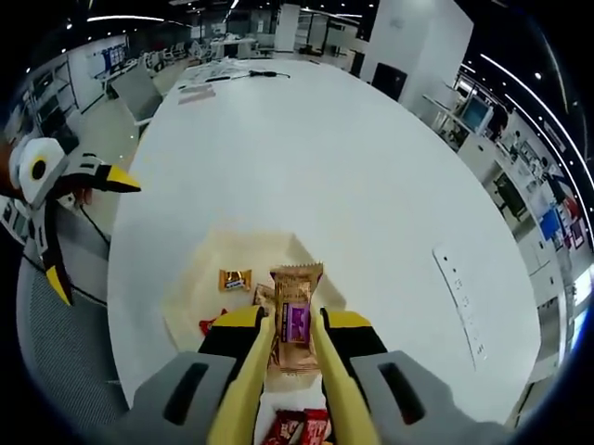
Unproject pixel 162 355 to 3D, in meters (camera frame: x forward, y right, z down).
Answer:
(0.165, -0.169, 0.170)

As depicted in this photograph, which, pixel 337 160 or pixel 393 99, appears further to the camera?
pixel 393 99

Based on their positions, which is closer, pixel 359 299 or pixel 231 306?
pixel 231 306

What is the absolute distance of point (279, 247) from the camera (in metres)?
0.27

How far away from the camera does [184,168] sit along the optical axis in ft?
1.13

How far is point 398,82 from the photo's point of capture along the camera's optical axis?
177.9 cm

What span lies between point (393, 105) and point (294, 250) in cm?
100.3

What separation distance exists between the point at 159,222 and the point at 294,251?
229 mm

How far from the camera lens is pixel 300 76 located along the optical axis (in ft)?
2.75

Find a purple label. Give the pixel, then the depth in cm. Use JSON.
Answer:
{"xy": [296, 318], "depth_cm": 11.5}

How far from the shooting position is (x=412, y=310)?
245 mm

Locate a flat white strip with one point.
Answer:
(461,302)

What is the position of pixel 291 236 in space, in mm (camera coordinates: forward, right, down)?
(257, -4, 18)

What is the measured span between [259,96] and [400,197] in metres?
0.57

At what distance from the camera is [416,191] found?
40.5 cm

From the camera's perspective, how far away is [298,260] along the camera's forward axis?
254 mm

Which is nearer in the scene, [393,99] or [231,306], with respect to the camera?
[231,306]

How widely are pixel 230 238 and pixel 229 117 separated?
40.7cm

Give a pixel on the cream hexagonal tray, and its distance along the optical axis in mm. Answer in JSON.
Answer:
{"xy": [189, 292], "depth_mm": 214}

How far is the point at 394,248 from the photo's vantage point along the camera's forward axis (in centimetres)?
30.4
